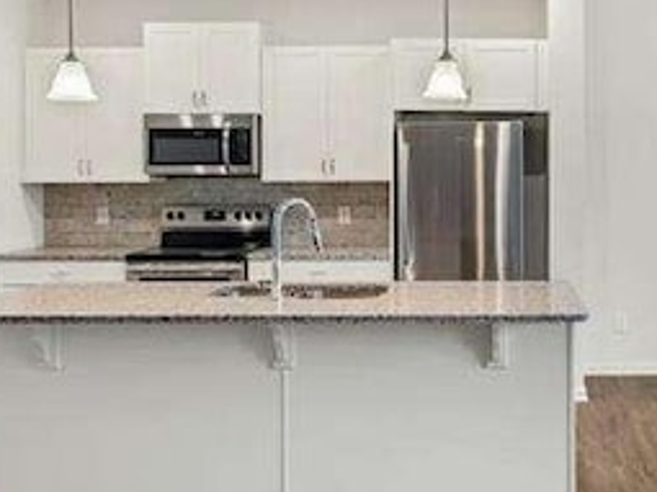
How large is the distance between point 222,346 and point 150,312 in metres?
0.42

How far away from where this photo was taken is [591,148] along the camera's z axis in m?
6.63

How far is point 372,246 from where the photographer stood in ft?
22.6

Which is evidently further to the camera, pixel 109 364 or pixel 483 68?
pixel 483 68

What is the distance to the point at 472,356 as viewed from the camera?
3878 mm

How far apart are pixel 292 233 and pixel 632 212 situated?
2.35m

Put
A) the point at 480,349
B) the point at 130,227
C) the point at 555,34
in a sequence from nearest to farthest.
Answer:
1. the point at 480,349
2. the point at 555,34
3. the point at 130,227

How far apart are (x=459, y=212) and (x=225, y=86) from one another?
1.79m

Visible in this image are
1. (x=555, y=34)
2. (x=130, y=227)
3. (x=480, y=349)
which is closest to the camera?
(x=480, y=349)

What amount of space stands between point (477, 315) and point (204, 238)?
3664 millimetres

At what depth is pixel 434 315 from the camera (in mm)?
3494

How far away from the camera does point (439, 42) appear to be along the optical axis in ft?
20.4

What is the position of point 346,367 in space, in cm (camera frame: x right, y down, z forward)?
(8, 48, 398)

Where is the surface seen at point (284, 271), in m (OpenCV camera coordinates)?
(-0.26, 0.16, 6.36)

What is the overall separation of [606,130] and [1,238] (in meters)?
4.08

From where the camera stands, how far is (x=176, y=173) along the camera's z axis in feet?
22.0

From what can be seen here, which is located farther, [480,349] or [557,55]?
[557,55]

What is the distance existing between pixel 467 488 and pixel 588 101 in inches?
139

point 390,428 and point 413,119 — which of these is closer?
point 390,428

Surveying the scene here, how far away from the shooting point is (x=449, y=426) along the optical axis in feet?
12.8

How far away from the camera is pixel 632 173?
6594 mm

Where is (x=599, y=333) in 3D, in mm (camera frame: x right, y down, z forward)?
(1874, 615, 6672)

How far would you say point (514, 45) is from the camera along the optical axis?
6088 mm
